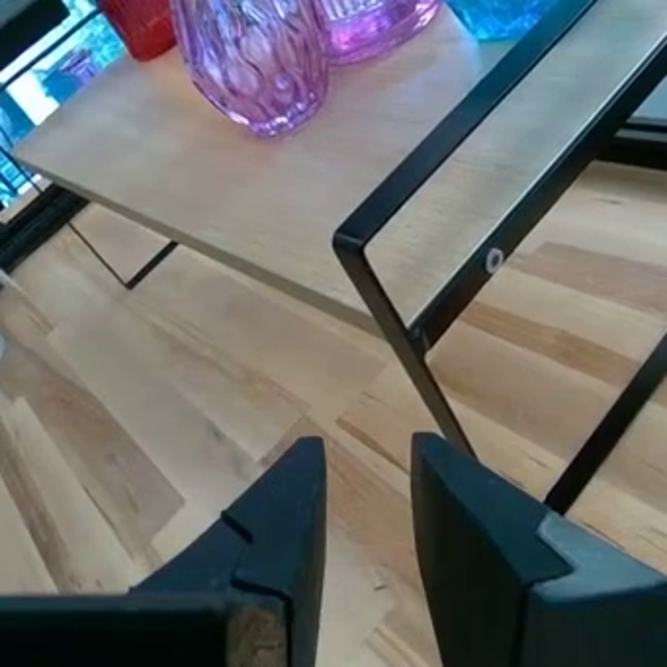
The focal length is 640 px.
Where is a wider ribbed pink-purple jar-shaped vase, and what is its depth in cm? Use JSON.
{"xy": [249, 40], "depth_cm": 23.9}
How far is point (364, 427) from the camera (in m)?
0.344
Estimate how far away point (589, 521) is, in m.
0.261
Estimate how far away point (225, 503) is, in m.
0.354
